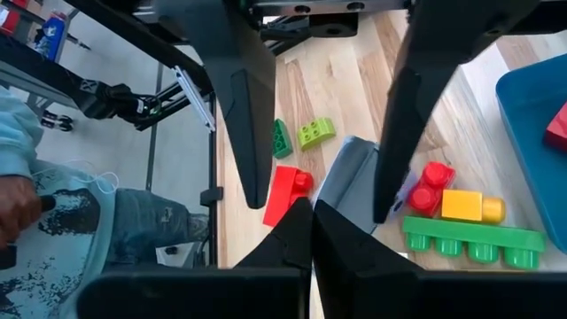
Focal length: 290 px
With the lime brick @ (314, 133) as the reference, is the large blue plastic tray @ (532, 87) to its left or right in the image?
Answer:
Right.
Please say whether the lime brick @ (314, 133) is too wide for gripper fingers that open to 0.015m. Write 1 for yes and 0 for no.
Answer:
1
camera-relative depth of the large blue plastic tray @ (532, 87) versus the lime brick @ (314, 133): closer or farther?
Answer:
Closer.
